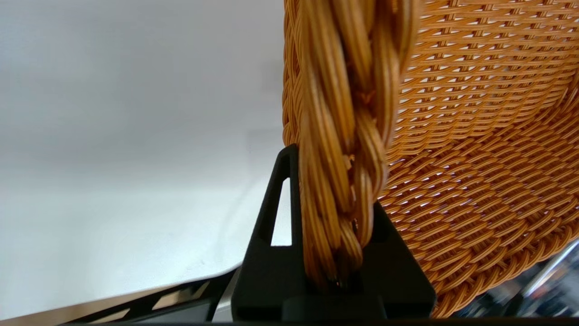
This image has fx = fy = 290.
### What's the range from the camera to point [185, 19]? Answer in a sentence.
Looking through the camera, point [185, 19] is about 20.0 centimetres away.

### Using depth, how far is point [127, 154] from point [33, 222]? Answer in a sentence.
From point [127, 154] to point [33, 222] it is 8.2 centimetres.

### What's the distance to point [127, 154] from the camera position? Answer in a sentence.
In this image, the depth of point [127, 154] is roughly 22.6 centimetres.

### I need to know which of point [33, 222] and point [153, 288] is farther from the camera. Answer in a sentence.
Ranking point [33, 222] and point [153, 288] by depth, the farther comes out as point [153, 288].

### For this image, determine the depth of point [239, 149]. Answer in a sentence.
Point [239, 149] is at a depth of 28.0 centimetres.

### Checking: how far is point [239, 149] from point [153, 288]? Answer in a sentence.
The 3D distance between point [239, 149] and point [153, 288] comes to 18.0 centimetres.

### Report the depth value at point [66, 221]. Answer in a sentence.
The scene depth at point [66, 221] is 22.7 centimetres.

